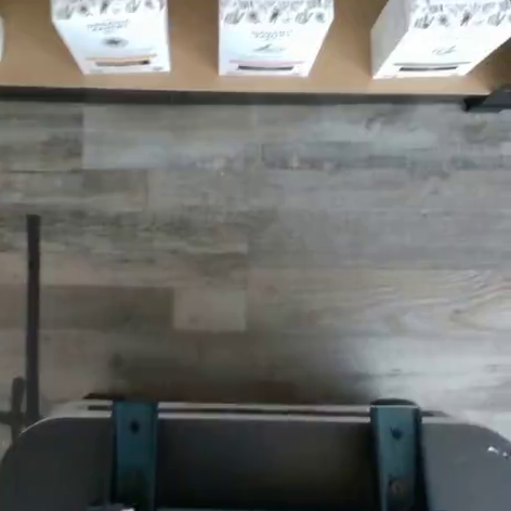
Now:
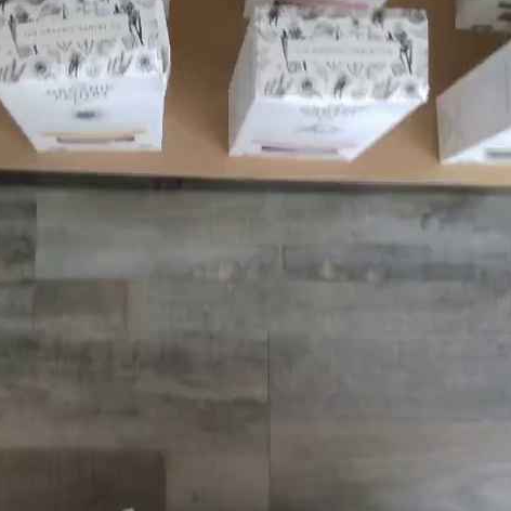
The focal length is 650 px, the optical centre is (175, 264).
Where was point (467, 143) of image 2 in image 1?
[383, 61]
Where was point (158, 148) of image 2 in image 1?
[167, 70]
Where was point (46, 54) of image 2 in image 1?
[87, 0]
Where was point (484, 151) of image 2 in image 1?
[395, 66]
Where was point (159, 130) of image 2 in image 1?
[167, 55]
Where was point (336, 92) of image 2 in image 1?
[272, 20]
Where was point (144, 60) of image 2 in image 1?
[148, 1]
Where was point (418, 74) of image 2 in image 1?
[325, 6]
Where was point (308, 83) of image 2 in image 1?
[253, 15]
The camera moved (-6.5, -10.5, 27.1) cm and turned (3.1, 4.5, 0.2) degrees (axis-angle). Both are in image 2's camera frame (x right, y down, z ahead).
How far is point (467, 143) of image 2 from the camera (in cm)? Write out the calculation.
Same point in image 1: (383, 61)
Lens distortion: small
Corrected for the turn = (383, 61) rotated by (-3.1, -4.5, -0.2) degrees = (325, 102)
Parallax in x = 325 - 467 = -142 px
Pixels from centre = 325 - 175 = 150 px
Depth = (focal length * move right - pixels from centre * move ahead) / parallax = (650 * (-6.5) - 150 * 27.1) / (-142) = (-4225 - 4065) / (-142) = -8290 / (-142) = 58.4 cm
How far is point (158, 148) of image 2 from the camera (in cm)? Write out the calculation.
Same point in image 1: (167, 70)
Lens distortion: small
Corrected for the turn = (167, 70) rotated by (-3.1, -4.5, -0.2) degrees = (116, 107)
Parallax in x = 116 - 158 = -42 px
Pixels from centre = 116 - 175 = -59 px
Depth = (focal length * move right - pixels from centre * move ahead) / parallax = (650 * (-6.5) - (-59) * 27.1) / (-42) = (-4225 - (-1598.9)) / (-42) = -2626.1 / (-42) = 62.5 cm
